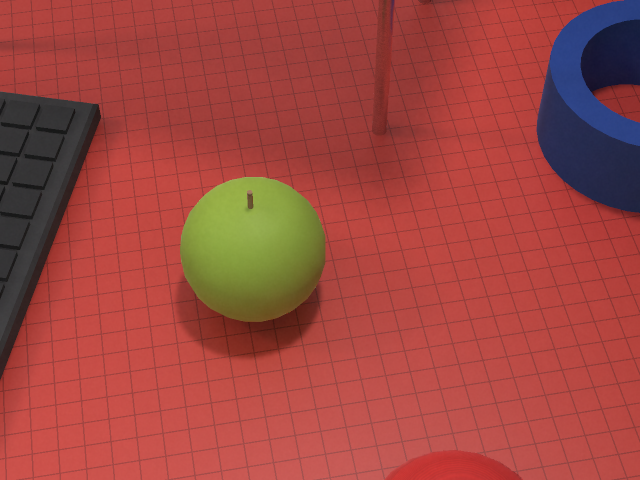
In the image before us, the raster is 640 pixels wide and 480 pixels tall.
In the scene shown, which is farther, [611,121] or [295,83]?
[295,83]

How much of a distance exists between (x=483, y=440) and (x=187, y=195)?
19.8 centimetres

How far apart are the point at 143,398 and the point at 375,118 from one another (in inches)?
7.69

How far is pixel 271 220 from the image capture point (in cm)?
54.9

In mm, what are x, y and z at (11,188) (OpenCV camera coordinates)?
(-153, -26, 616)

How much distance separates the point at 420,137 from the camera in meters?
0.661

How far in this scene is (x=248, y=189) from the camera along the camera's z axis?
0.559 m

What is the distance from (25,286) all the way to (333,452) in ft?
0.544

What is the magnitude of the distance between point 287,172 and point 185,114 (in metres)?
0.069

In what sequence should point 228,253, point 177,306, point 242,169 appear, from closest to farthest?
point 228,253 < point 177,306 < point 242,169

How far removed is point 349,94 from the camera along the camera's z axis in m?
0.680

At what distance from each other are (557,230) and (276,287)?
159mm

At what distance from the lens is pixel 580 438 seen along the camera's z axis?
0.552 meters

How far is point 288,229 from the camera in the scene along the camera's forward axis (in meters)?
0.550

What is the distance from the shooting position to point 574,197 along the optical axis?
2.086 ft

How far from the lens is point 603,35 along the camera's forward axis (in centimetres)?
64.7

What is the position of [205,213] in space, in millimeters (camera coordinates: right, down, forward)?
(-51, -12, 556)

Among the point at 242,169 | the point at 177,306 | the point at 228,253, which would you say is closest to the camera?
the point at 228,253

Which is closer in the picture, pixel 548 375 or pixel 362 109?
pixel 548 375

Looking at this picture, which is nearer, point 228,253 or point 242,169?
point 228,253

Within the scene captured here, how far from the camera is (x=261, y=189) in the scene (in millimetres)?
559

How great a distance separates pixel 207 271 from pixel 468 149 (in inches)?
6.97

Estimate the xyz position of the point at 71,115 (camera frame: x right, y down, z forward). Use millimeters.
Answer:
(-129, -65, 647)
